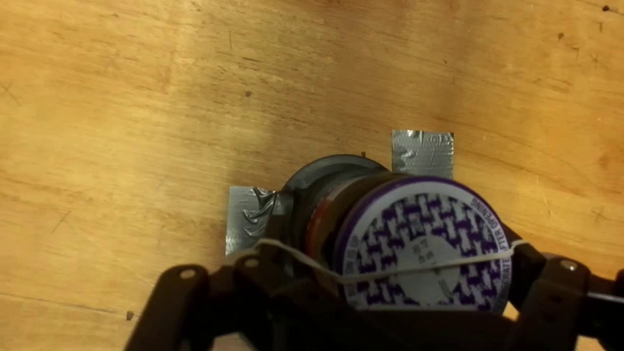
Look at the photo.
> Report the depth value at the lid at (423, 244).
The range from the camera to the lid at (423, 244) is 12.0 cm.
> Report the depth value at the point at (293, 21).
The range from the camera to the point at (293, 21) is 25.0 cm.
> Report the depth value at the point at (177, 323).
The range from the camera to the point at (177, 323) is 8.7 cm.
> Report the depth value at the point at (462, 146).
The range from the camera to the point at (462, 146) is 26.8 cm.
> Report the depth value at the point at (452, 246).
The range from the camera to the point at (452, 246) is 12.2 cm.
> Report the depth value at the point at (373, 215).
The range from the camera to the point at (373, 215) is 11.9 cm.
